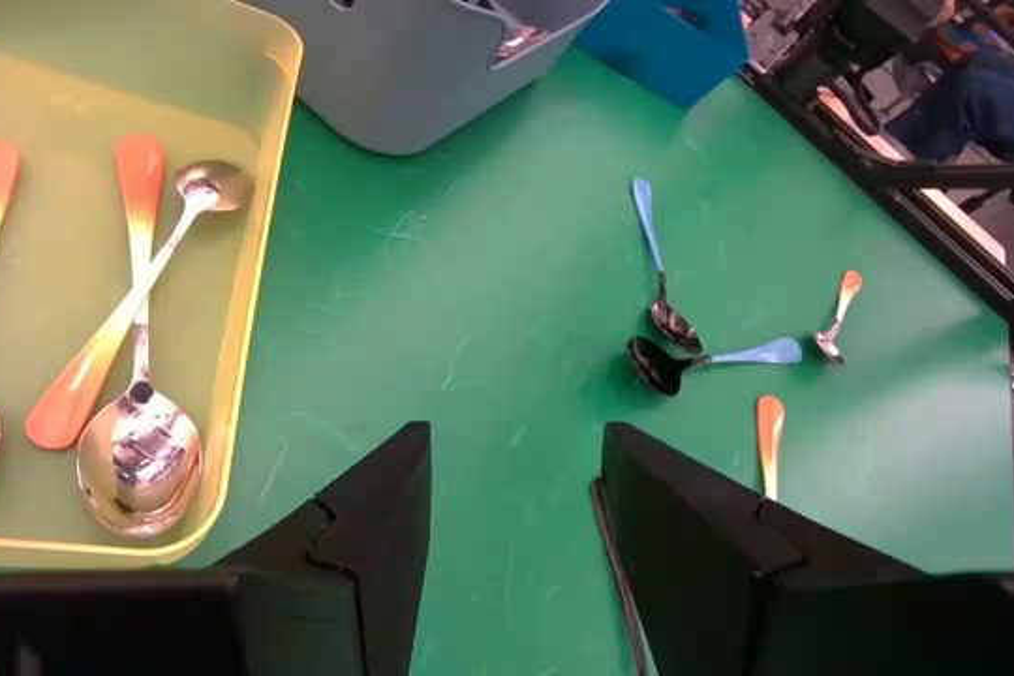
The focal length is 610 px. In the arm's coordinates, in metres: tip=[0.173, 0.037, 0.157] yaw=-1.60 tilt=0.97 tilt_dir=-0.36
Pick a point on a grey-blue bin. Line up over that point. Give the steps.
Grey-blue bin: pixel (404, 76)
Going straight down, the gripper lands at: (314, 589)
Offset right in the picture ~ 0.001 m
Offset up in the picture ~ 0.235 m
Picture right, in the arm's axes = (cos(yaw), sin(yaw)) = (cos(-1.60), sin(-1.60)) = (-0.029, -1.000)
Picture up, in the arm's axes = (-sin(yaw), cos(yaw)) = (1.000, -0.029)
Move = offset right * picture right + offset up * picture up = 0.001 * (-0.029, -1.000) + 0.235 * (1.000, -0.029) = (0.235, -0.008) m
Target = tip + move = (0.173, 0.037) + (0.235, -0.008) = (0.408, 0.029) m
Distance to move = sqrt(0.235**2 + (-0.008)**2) = 0.235 m
Lined up to begin with (within 0.02 m)? 0.235 >= 0.02, so no
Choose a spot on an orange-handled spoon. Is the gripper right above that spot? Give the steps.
Orange-handled spoon: pixel (213, 181)
Going straight down, the gripper lands at: (314, 589)
Offset right in the picture ~ -0.074 m
Offset up in the picture ~ 0.179 m
Picture right, in the arm's axes = (cos(yaw), sin(yaw)) = (cos(-1.60), sin(-1.60)) = (-0.029, -1.000)
Picture up, in the arm's axes = (-sin(yaw), cos(yaw)) = (1.000, -0.029)
Move = offset right * picture right + offset up * picture up = -0.074 * (-0.029, -1.000) + 0.179 * (1.000, -0.029) = (0.181, 0.069) m
Target = tip + move = (0.173, 0.037) + (0.181, 0.069) = (0.354, 0.106) m
Distance to move = sqrt(0.181**2 + 0.069**2) = 0.194 m
Lined up (within 0.02 m)? 0.194 >= 0.02, so no
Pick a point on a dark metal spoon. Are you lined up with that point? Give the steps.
Dark metal spoon: pixel (671, 322)
Going straight down, the gripper lands at: (314, 589)
Offset right in the picture ~ 0.210 m
Offset up in the picture ~ 0.178 m
Picture right, in the arm's axes = (cos(yaw), sin(yaw)) = (cos(-1.60), sin(-1.60)) = (-0.029, -1.000)
Picture up, in the arm's axes = (-sin(yaw), cos(yaw)) = (1.000, -0.029)
Move = offset right * picture right + offset up * picture up = 0.210 * (-0.029, -1.000) + 0.178 * (1.000, -0.029) = (0.172, -0.215) m
Target = tip + move = (0.173, 0.037) + (0.172, -0.215) = (0.345, -0.178) m
Distance to move = sqrt(0.172**2 + (-0.215)**2) = 0.275 m
Lined up (within 0.02 m)? 0.275 >= 0.02, so no
